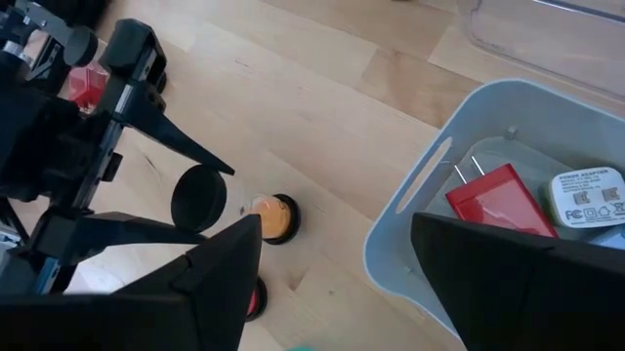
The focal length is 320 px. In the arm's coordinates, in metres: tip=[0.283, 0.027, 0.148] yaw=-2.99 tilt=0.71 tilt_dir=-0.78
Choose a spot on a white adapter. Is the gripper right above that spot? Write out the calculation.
White adapter: at (589, 198)
Where the gripper would land: (418, 233)
Error right in the picture ≈ 0.098 m
Error up in the picture ≈ 0.018 m
Picture right, in the arm's axes = (cos(yaw), sin(yaw)) = (cos(-2.99), sin(-2.99)) = (-0.989, -0.151)
Picture up, in the arm's axes = (-sin(yaw), cos(yaw)) = (0.151, -0.989)
Move = error right · picture right + error up · picture up = 0.098 · (-0.989, -0.151) + 0.018 · (0.151, -0.989) = (-0.094, -0.033) m
Goal = tip + move = (0.283, 0.027) + (-0.094, -0.033) = (0.189, -0.006) m
Distance to move = √((-0.094)² + (-0.033)²) = 0.100 m
Lined up (within 0.02 m)? 0.100 ≥ 0.02, so no
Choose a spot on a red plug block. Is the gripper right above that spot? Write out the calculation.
Red plug block: at (498, 199)
Where the gripper would land: (418, 233)
Error right in the picture ≈ 0.056 m
Error up in the picture ≈ 0.021 m
Picture right, in the arm's axes = (cos(yaw), sin(yaw)) = (cos(-2.99), sin(-2.99)) = (-0.989, -0.151)
Picture up, in the arm's axes = (-sin(yaw), cos(yaw)) = (0.151, -0.989)
Move = error right · picture right + error up · picture up = 0.056 · (-0.989, -0.151) + 0.021 · (0.151, -0.989) = (-0.052, -0.029) m
Goal = tip + move = (0.283, 0.027) + (-0.052, -0.029) = (0.231, -0.002) m
Distance to move = √((-0.052)² + (-0.029)²) = 0.060 m
Lined up (within 0.02 m)? 0.060 ≥ 0.02, so no
